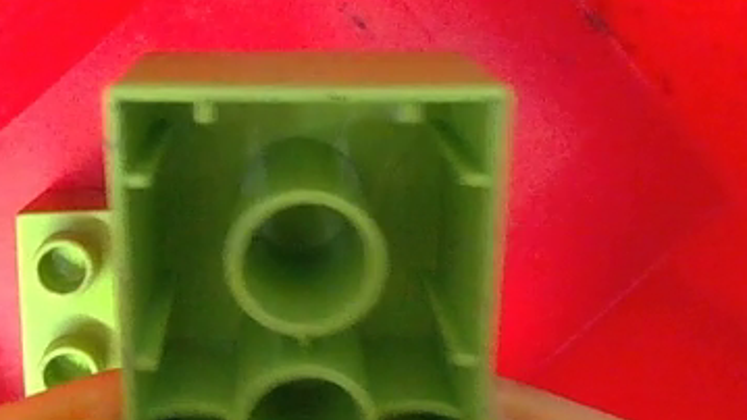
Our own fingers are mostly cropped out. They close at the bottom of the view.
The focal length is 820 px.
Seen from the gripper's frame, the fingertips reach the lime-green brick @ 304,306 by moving 0 millimeters to the right, 24 millimeters up and 11 millimeters back.
